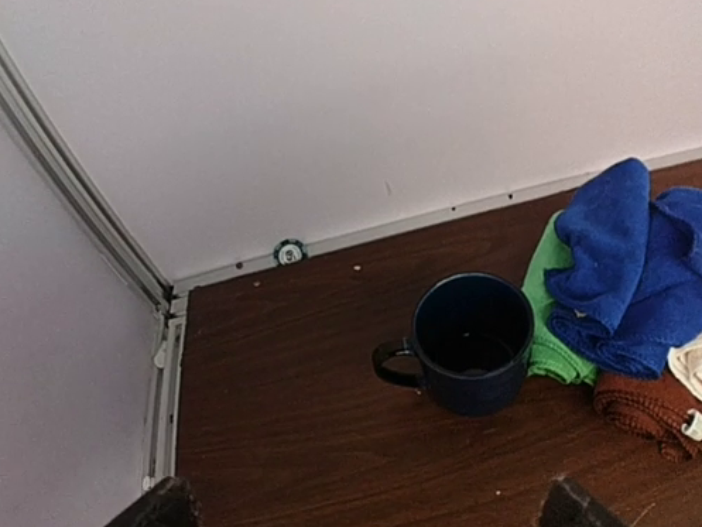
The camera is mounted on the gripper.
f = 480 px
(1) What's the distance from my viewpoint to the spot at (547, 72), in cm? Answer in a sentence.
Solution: The camera is separated from the spot at (547, 72) by 42.9 cm.
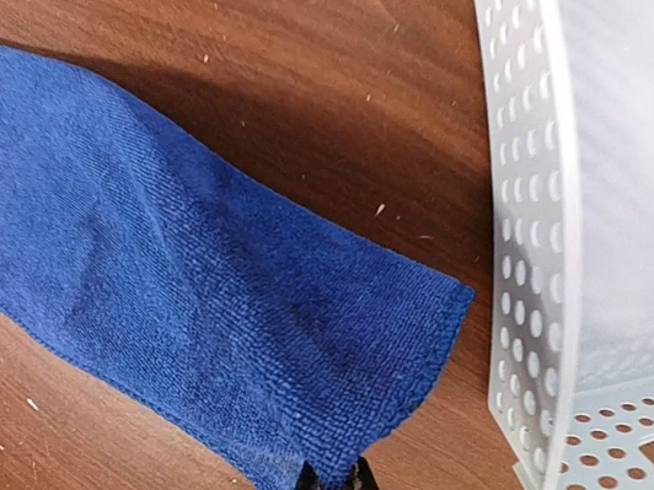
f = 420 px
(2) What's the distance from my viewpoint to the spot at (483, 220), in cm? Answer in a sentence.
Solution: The camera is separated from the spot at (483, 220) by 17.8 cm.
